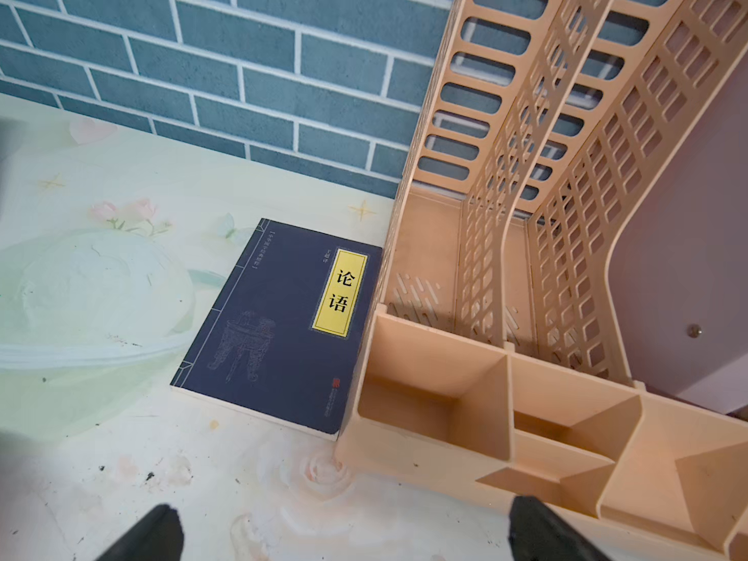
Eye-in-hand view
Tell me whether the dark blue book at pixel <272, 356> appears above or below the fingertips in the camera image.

Above.

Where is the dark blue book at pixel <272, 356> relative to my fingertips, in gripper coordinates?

Left: 55 millimetres; down: 65 millimetres; forward: 177 millimetres.

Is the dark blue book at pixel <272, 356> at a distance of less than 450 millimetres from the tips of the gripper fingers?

Yes.

